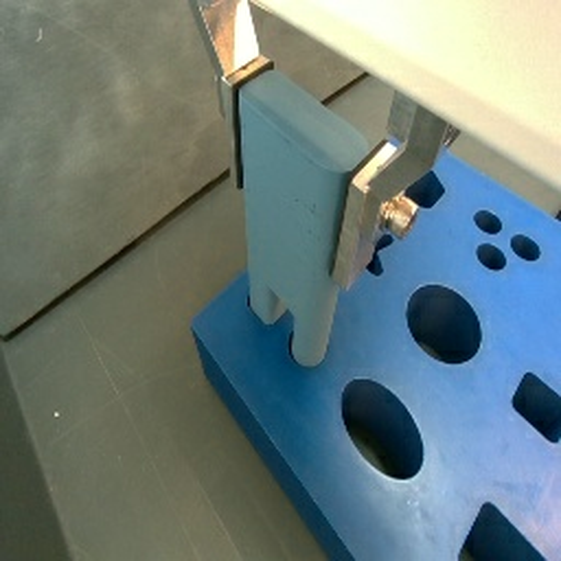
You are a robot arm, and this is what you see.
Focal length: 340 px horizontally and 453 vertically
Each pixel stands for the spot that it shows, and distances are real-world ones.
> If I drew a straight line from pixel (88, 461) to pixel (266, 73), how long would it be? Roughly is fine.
Approximately 8 inches.
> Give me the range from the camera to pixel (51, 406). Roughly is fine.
Looks like 10 inches.
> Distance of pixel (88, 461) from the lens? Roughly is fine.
9 inches.
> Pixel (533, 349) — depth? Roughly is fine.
Somewhere near 8 inches.
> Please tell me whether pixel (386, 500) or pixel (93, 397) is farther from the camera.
I'd go with pixel (93, 397).
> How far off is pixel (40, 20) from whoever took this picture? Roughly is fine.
About 11 inches.
